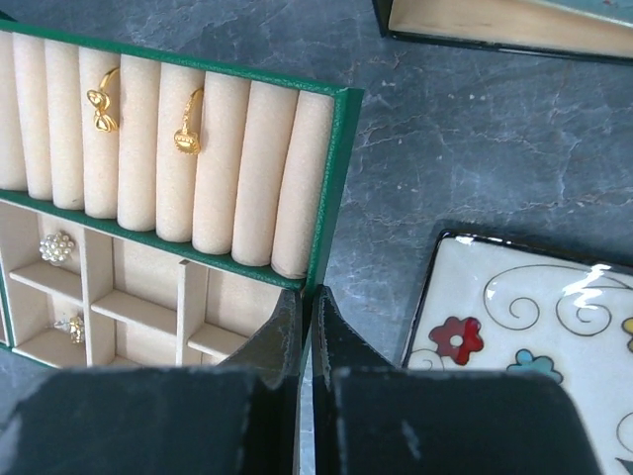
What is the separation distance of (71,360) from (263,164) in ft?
0.469

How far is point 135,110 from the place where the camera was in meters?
0.126

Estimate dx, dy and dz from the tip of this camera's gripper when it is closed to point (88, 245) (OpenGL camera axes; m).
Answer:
(-0.091, 0.018, -0.009)

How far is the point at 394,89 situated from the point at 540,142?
105mm

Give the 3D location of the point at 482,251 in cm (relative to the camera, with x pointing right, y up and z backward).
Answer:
(11.3, -0.9, -26.0)

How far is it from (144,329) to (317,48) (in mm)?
226

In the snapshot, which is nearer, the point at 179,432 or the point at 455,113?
the point at 179,432

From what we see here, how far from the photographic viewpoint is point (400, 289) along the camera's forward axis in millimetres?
301

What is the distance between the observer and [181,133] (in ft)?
0.399

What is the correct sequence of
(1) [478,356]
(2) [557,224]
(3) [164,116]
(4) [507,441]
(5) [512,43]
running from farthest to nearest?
(1) [478,356], (2) [557,224], (5) [512,43], (3) [164,116], (4) [507,441]

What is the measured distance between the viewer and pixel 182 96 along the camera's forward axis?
12.1 cm

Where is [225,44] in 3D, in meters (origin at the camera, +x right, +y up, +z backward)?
(-0.070, 0.152, -0.302)

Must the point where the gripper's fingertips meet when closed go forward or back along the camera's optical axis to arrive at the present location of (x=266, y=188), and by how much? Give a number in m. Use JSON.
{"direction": "back", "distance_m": 0.023}

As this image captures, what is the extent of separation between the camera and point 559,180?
0.258m

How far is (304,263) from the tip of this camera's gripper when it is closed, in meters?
0.020

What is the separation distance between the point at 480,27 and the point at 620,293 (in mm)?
192

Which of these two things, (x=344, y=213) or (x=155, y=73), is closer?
(x=155, y=73)

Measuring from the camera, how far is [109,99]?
4.96 inches

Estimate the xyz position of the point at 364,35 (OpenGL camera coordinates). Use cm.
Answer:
(3.6, 14.4, -27.3)

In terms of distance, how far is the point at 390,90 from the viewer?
276mm

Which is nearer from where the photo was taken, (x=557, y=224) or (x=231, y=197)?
(x=231, y=197)

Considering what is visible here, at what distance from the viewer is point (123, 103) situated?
0.417ft

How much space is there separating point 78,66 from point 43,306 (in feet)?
0.396

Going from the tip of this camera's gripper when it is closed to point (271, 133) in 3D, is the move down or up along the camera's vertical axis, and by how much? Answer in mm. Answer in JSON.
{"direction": "up", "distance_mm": 53}

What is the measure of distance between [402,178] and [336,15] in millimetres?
126

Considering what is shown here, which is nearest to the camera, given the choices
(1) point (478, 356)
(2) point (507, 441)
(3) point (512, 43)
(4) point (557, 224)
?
(2) point (507, 441)

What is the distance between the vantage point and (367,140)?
28.6 cm
